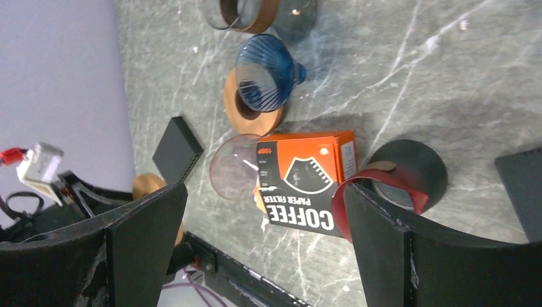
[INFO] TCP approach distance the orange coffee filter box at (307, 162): 0.140 m
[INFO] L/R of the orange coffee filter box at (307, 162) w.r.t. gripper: Right
